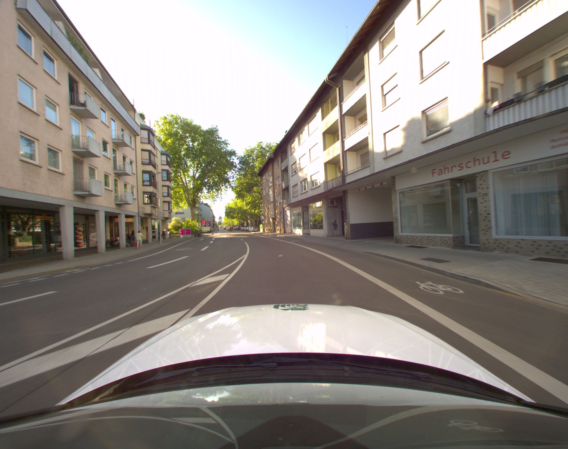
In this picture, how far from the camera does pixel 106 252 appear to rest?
54.5 ft

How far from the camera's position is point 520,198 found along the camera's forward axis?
743 centimetres

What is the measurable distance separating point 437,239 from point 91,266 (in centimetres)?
1595

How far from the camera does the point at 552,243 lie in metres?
6.33

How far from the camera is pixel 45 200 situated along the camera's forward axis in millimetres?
11841

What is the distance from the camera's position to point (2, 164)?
9.52m

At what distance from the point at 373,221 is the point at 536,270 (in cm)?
1178

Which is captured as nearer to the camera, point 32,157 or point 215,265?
point 215,265

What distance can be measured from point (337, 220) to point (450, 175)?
1127 cm

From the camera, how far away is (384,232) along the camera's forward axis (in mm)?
16252

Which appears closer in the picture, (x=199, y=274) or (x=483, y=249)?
(x=199, y=274)

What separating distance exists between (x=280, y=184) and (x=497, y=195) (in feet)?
90.4

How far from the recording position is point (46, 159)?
1197cm

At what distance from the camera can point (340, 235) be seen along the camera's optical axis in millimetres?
18131

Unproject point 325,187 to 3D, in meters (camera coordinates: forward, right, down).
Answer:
(19.46, 3.39, -3.25)

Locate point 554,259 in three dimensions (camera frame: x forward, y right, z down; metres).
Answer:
(5.92, 7.41, 0.99)

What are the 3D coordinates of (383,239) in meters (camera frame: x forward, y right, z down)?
(14.27, 6.42, 1.05)

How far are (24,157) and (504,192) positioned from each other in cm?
2157

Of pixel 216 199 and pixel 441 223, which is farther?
pixel 216 199

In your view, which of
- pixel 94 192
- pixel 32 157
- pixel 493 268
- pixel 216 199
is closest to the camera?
pixel 493 268

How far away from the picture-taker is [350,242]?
13.7 meters

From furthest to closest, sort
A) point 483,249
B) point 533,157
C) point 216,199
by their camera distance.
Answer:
1. point 216,199
2. point 483,249
3. point 533,157

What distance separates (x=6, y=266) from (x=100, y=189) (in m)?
6.72
